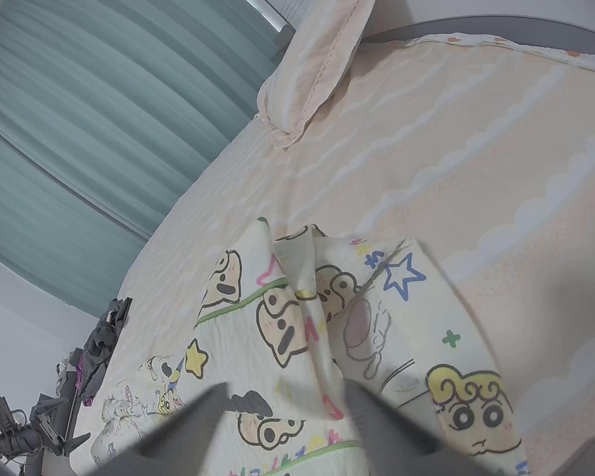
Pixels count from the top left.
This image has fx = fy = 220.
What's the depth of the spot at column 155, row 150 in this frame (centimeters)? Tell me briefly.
Close to 132.4 centimeters.
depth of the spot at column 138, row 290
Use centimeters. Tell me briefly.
Roughly 68.7 centimeters from the viewpoint.
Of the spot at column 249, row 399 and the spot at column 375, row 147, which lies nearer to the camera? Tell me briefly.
Closer: the spot at column 249, row 399
